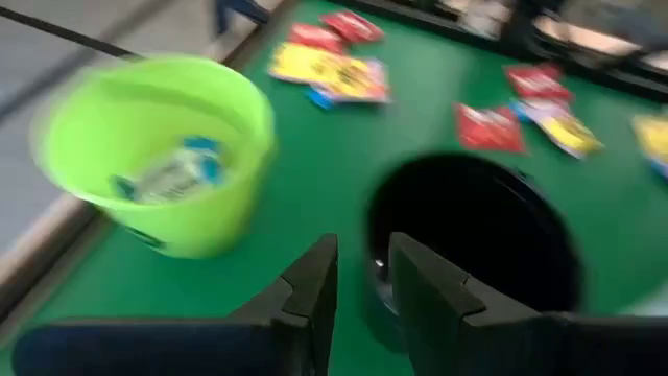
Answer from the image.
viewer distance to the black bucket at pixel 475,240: 11.6 inches.
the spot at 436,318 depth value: 2.7 inches.
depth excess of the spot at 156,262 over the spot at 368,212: 3.2 inches.
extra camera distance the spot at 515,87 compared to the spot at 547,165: 3.2 inches.
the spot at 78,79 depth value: 62.7 inches.
